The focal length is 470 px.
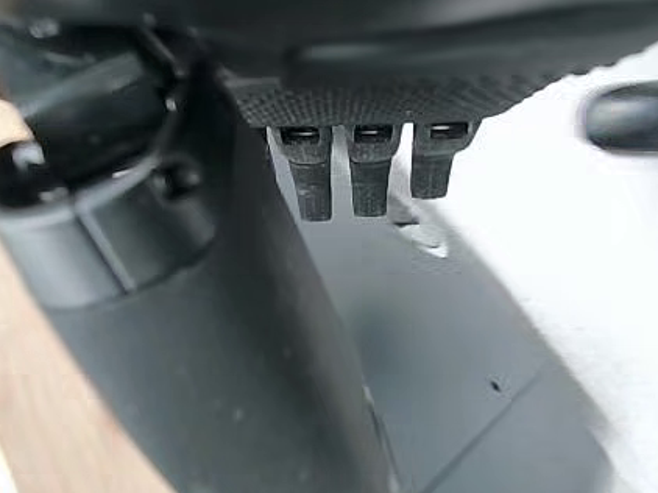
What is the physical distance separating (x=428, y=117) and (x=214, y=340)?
5.6 centimetres

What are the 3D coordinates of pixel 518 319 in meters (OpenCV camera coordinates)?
(0.236, 0.092, 0.593)

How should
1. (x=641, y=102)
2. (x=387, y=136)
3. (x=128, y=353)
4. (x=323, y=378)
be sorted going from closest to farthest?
1. (x=128, y=353)
2. (x=323, y=378)
3. (x=387, y=136)
4. (x=641, y=102)

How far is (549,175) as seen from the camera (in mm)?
569

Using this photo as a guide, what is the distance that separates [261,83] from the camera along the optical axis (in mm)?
64

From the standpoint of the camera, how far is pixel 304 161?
0.451ft

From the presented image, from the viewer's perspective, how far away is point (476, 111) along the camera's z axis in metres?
0.084

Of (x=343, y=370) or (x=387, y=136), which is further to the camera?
(x=387, y=136)

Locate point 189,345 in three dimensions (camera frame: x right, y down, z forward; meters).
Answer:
(-0.019, 0.014, 0.063)

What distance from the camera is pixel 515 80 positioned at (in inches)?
2.69

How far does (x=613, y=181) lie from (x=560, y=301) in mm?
147

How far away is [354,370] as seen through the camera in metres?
0.095

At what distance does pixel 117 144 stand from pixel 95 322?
23 millimetres

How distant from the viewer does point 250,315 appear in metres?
0.066

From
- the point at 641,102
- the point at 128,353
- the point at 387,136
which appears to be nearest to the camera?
the point at 128,353

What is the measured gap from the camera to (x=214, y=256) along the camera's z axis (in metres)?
0.060

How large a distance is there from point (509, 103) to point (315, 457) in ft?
0.235

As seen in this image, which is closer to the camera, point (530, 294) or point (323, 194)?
point (323, 194)

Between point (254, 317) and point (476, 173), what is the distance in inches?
23.43

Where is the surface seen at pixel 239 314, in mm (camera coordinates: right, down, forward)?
(-13, 10, 65)

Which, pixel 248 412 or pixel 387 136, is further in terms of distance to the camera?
pixel 387 136

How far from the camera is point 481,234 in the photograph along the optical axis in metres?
0.618

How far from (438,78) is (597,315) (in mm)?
572
